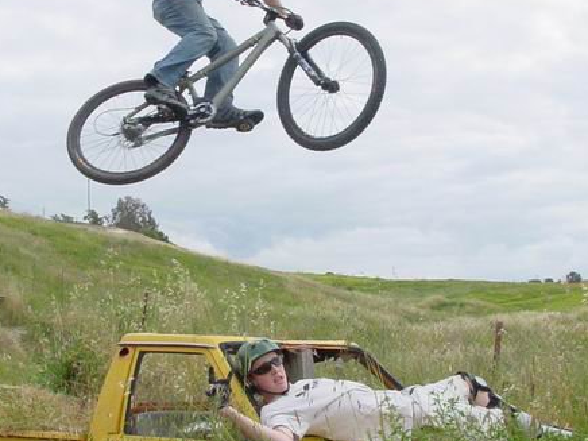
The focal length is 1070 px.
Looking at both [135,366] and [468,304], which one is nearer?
[135,366]

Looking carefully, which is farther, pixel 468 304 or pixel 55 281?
pixel 468 304

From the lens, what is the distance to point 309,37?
274 inches

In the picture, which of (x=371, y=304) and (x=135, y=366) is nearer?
(x=135, y=366)

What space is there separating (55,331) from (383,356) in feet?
11.0

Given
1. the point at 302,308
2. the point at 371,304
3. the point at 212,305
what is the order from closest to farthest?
the point at 212,305
the point at 302,308
the point at 371,304

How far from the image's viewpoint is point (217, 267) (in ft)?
157

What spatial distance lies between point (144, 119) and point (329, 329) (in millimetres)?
6101

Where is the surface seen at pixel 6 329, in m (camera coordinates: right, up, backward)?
(-6.99, -2.65, -25.80)

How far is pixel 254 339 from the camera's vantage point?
6.56 metres

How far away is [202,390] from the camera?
742cm

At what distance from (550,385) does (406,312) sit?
33.5 meters

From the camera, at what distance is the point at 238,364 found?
20.5ft

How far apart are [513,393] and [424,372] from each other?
1818 millimetres

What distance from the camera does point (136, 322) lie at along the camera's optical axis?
10.6m

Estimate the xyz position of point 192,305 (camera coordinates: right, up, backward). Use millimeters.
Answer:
(-1036, -863, -10842)

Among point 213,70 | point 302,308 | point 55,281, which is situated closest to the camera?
point 213,70

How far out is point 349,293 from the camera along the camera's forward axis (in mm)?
48639

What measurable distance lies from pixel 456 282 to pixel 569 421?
65.1m

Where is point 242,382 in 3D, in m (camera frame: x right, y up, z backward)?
(-0.30, -0.95, -6.24)

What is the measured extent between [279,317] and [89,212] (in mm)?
5146

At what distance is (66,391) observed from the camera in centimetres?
1028

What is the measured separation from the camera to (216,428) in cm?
564
